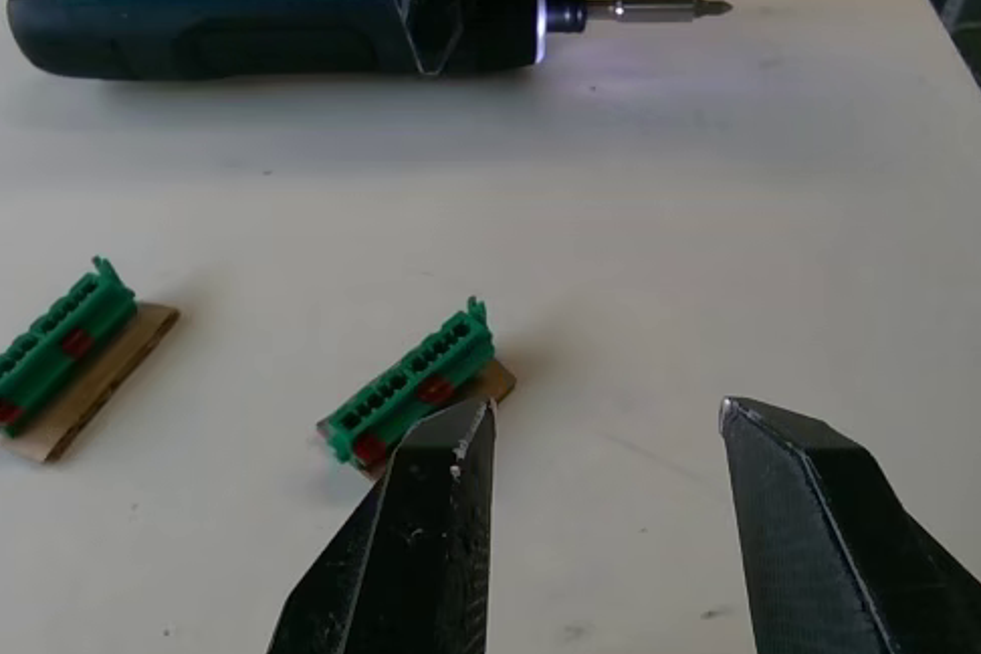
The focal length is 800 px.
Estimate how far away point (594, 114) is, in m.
0.272
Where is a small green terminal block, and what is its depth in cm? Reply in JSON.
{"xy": [21, 380], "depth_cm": 18.5}
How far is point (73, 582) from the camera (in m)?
0.171
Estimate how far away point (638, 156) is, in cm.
25.9
